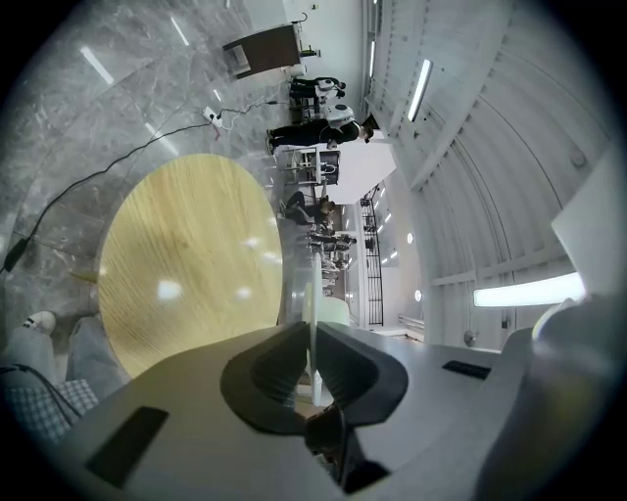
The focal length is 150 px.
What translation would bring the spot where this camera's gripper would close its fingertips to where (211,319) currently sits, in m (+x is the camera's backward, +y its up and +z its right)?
(-0.122, -0.075, -0.191)

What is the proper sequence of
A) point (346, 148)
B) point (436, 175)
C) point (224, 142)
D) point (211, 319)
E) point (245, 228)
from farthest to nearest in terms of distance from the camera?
point (346, 148)
point (436, 175)
point (224, 142)
point (245, 228)
point (211, 319)

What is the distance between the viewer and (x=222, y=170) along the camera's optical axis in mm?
261

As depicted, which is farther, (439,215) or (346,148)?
(346,148)

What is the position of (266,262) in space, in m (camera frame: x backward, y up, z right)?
(-0.488, -0.041, -0.144)

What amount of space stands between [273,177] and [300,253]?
1.629m

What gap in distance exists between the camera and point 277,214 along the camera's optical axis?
2.494 metres

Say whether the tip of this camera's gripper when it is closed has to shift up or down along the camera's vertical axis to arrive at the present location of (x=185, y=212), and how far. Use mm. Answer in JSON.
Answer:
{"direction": "up", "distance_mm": 112}

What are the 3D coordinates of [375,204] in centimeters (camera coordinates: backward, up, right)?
(-729.7, 249.6, 352.5)

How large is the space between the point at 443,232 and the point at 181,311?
2.895 meters

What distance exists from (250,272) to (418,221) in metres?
2.896

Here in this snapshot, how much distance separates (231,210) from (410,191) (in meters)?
3.216

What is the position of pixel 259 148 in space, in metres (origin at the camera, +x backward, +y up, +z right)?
(-1.730, 1.407, -0.688)

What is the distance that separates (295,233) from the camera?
2728 millimetres

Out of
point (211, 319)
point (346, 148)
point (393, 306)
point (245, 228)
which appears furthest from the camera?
point (393, 306)

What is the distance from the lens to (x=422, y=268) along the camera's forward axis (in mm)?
2139

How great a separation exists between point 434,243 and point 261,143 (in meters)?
3.171

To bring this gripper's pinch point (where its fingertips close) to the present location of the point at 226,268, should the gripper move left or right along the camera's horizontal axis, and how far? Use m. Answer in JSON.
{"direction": "left", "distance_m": 0.183}

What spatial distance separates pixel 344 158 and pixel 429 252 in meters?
3.137

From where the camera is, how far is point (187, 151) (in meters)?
0.716

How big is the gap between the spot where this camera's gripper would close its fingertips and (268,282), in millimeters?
422

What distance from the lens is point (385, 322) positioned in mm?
6135

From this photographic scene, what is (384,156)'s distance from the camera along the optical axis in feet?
11.014

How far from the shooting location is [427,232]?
218.0 centimetres

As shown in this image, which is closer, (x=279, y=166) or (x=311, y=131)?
(x=311, y=131)

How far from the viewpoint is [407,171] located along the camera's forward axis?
2.551m

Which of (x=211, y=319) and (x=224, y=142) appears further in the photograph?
(x=224, y=142)
